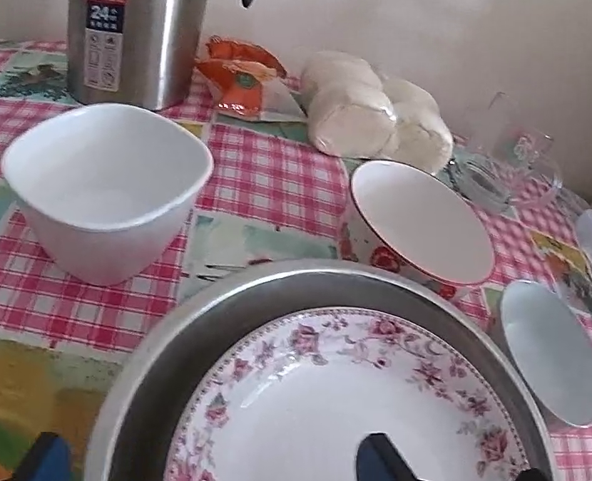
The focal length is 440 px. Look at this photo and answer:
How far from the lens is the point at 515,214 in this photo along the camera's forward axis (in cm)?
49.6

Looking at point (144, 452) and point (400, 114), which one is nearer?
point (144, 452)

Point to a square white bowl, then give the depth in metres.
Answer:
[105,190], 0.288 metres

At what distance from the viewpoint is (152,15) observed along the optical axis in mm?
323

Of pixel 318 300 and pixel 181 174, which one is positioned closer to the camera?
pixel 318 300

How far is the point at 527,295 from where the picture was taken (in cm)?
29.6

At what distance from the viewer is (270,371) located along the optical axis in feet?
0.593

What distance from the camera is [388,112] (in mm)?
390

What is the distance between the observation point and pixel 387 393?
20.6 cm

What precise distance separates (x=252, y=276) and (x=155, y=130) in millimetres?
137

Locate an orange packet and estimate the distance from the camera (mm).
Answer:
(241, 76), 393 mm

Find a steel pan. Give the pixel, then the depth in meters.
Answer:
[140, 375], 0.140 meters

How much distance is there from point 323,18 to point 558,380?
48.6 cm

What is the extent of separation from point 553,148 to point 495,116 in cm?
33.8

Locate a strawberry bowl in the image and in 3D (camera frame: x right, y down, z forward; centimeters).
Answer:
(419, 225), at (9.5, -1.4, 33.0)

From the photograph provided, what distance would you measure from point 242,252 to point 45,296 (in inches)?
5.16

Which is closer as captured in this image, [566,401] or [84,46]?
[566,401]

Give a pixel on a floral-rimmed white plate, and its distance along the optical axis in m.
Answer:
(327, 467), 0.174 m

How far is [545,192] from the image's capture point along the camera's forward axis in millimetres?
418

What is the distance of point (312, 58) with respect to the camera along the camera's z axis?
0.452 metres

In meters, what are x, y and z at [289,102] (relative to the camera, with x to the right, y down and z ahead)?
(-0.002, -0.136, 0.416)

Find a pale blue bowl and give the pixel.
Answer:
[550, 353]

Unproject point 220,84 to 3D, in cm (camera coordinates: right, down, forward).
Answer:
(-6.6, -15.4, 40.5)
